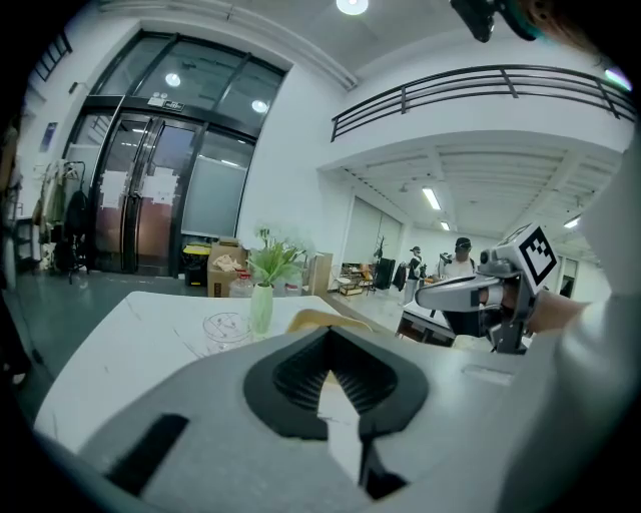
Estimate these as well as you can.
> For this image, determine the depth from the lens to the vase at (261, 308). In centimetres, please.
I'd say 32.4 cm.
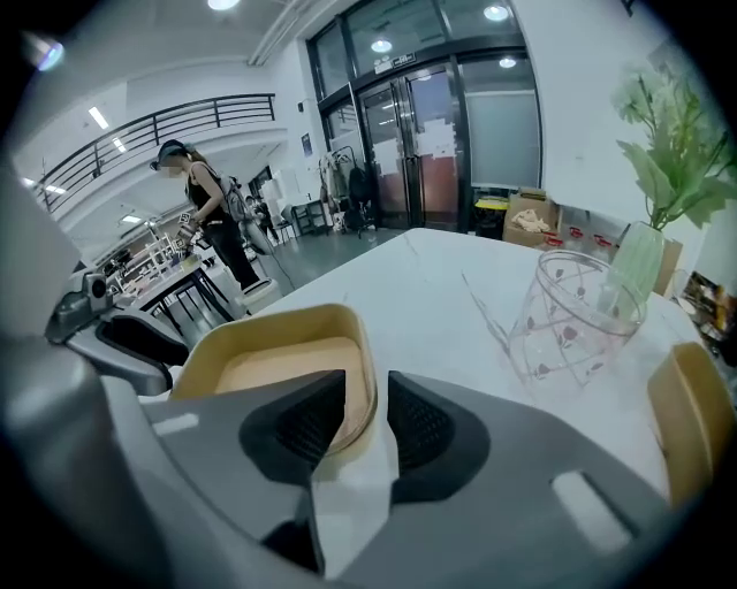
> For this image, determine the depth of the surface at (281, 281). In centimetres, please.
I'd say 219.3 cm.
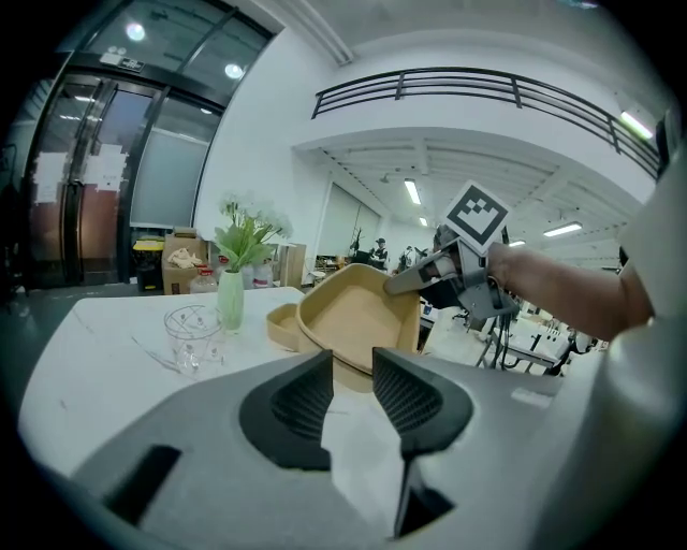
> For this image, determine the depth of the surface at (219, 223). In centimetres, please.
I'd say 186.9 cm.
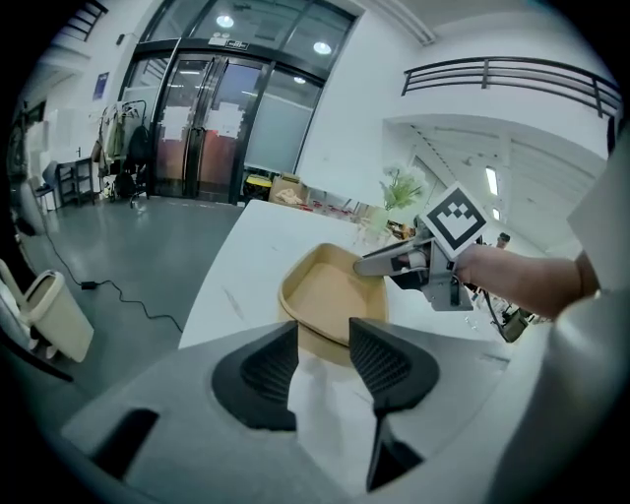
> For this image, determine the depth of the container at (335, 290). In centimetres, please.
I'd say 22.3 cm.
